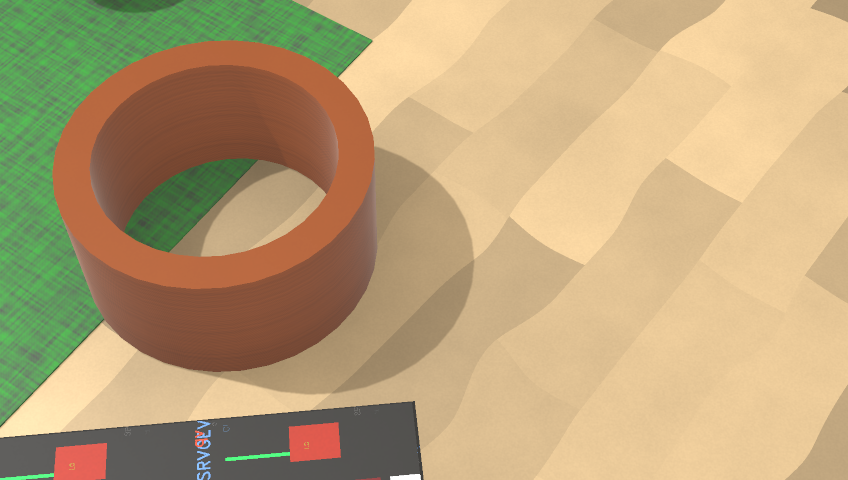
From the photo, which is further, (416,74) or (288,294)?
(416,74)

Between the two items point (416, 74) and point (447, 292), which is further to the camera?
point (416, 74)

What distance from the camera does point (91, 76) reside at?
456mm

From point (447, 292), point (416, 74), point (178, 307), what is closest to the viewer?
point (178, 307)

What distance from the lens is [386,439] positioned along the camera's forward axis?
0.307 metres

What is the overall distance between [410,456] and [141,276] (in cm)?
9.9

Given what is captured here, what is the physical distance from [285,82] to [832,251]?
194mm

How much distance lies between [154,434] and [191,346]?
6.7 centimetres

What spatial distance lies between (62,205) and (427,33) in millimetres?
171

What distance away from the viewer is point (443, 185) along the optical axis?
0.429 meters

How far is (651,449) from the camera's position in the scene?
0.371m

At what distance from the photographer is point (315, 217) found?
360mm

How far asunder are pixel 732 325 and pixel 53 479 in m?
0.218

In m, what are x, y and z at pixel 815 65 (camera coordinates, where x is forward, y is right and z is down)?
(0.466, 0.150, -0.067)

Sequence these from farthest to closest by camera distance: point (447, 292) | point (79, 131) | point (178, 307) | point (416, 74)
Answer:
point (416, 74) > point (447, 292) > point (79, 131) > point (178, 307)

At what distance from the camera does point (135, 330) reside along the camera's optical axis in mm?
376

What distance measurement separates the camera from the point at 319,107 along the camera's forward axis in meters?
0.388

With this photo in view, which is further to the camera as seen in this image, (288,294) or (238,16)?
(238,16)

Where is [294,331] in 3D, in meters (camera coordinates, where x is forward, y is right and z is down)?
(0.376, -0.040, 0.028)

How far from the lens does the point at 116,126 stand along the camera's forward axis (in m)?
0.388

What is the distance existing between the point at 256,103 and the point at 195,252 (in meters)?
0.055

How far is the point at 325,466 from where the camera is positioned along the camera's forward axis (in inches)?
11.90

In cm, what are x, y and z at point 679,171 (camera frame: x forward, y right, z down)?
(43.5, 9.2, -2.5)
